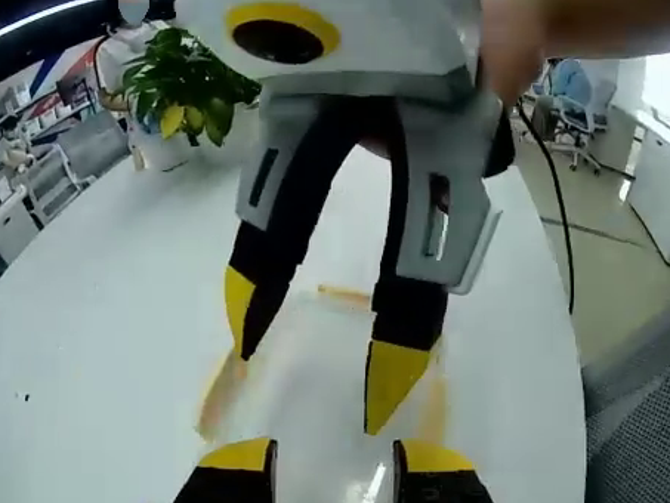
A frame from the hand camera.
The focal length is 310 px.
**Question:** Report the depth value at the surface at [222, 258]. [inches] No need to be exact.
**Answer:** Approximately 15in

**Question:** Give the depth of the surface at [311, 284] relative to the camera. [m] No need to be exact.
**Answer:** Approximately 0.32m

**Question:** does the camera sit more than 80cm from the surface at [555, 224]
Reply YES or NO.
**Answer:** YES

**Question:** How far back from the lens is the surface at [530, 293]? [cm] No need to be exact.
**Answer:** Approximately 28cm

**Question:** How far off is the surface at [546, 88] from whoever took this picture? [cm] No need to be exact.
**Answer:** Approximately 243cm

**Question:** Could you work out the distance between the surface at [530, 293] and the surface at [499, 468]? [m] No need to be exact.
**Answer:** Approximately 0.18m

